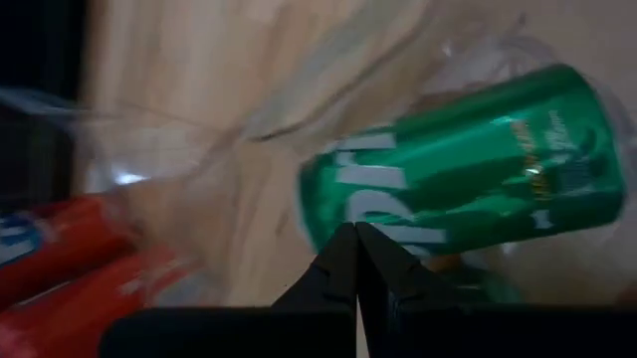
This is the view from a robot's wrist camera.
Query: I'd like the distance from the camera to the green can near (488, 172). (Unit: centimetres) Digits only.
Result: 10.7
Query: How wide does the hand have to open to take the green can near (488, 172) in centimetres? Digits only.
Result: 5.5
